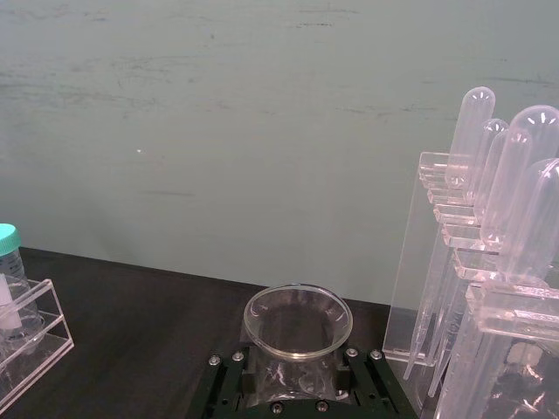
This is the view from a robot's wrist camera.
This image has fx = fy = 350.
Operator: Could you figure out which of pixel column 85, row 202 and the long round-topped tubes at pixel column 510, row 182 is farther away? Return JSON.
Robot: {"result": "pixel column 85, row 202"}
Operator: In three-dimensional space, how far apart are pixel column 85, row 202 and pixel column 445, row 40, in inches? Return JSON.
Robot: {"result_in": 29.8}
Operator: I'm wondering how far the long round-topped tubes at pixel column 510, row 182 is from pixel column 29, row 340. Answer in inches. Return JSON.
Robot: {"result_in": 13.6}
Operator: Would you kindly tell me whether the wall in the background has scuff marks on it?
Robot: Yes, the wall has visible scuff marks.
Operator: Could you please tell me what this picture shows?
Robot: A black gripper is at a clear beaker on a dark surface, with a clear rack of upside-down tubes on the right and a teal-capped tube in a clear holder on the left.
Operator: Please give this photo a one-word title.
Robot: Labware
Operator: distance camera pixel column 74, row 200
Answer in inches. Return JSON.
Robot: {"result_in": 30.3}
